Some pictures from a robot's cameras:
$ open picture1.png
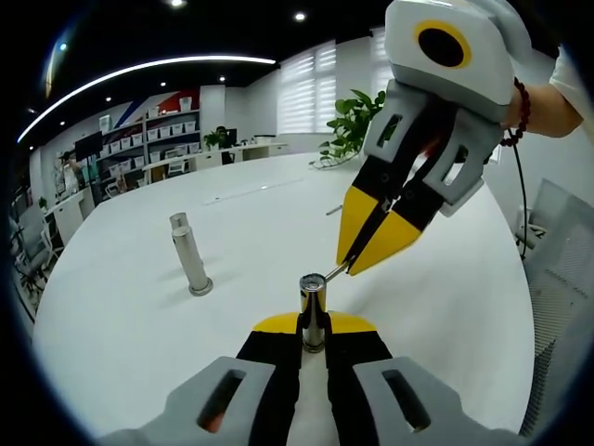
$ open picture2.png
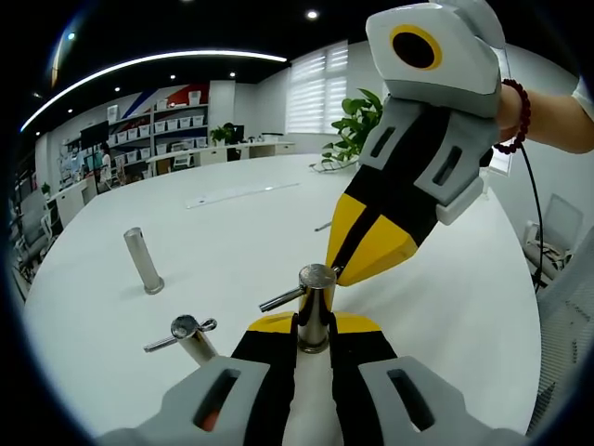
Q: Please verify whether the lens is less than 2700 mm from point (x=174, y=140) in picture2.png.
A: No
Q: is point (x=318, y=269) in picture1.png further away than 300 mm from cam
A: No
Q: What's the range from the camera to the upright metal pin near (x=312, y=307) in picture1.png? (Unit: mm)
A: 100 mm
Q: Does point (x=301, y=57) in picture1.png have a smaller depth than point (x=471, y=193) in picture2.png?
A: No
